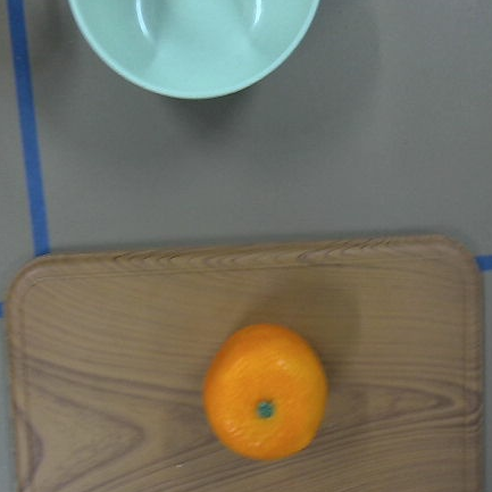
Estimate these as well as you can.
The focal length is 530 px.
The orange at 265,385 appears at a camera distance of 25.7 centimeters.
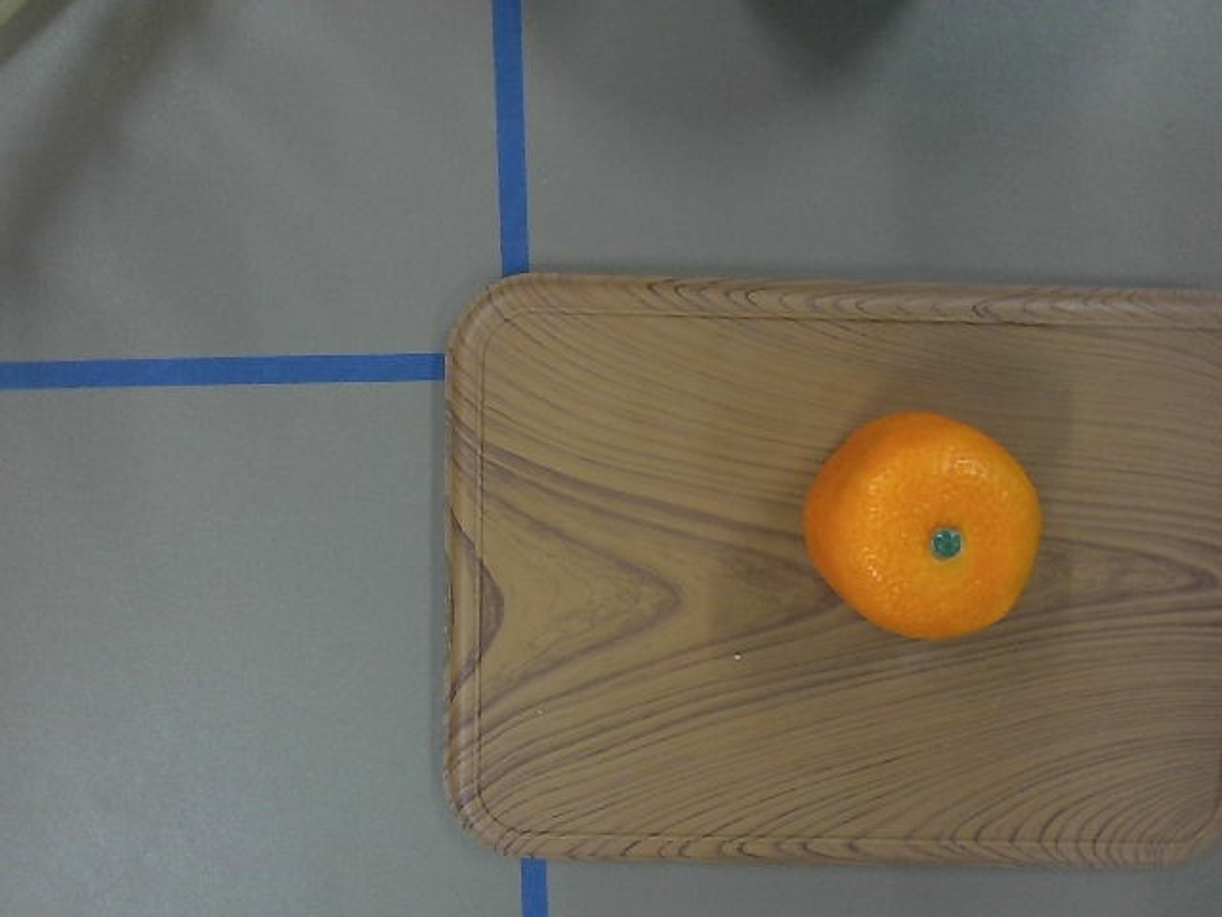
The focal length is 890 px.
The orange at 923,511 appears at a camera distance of 28.6 centimeters.
